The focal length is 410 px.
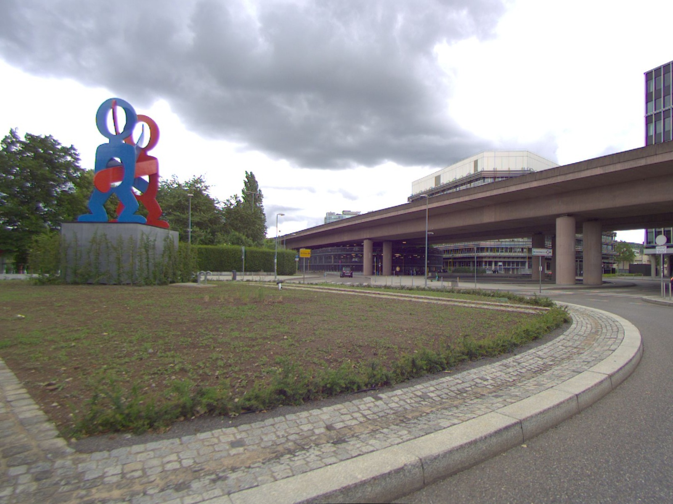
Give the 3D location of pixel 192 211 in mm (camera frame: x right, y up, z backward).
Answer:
(-20960, 5757, -62714)

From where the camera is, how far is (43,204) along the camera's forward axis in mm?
47563

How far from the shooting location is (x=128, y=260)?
15.8 m

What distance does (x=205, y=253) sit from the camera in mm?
57732

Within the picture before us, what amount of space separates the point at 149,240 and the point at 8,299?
21.4 feet

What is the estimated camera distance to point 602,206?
41.8 metres

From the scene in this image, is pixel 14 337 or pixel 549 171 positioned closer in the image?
pixel 14 337

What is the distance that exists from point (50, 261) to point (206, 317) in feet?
36.3

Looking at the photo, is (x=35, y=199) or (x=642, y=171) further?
(x=35, y=199)

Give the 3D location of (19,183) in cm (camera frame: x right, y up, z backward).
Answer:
(-3093, 642, -4301)

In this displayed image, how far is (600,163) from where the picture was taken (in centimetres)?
3682

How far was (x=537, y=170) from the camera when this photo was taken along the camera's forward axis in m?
43.2

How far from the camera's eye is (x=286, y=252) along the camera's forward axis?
67.4 meters

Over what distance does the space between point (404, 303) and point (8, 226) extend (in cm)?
4803

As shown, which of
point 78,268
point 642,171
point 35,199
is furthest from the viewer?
point 35,199

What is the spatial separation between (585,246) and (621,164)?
567 inches

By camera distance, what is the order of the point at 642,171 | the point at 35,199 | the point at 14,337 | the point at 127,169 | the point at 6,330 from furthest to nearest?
1. the point at 35,199
2. the point at 642,171
3. the point at 127,169
4. the point at 6,330
5. the point at 14,337

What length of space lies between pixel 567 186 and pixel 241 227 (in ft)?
151

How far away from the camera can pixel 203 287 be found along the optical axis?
15.7 meters

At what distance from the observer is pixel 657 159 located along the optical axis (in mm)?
33040

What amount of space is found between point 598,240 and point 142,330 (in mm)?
52281

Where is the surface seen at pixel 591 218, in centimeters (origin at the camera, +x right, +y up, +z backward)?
(3004, 380, -4668)

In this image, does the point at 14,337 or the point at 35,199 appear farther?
the point at 35,199
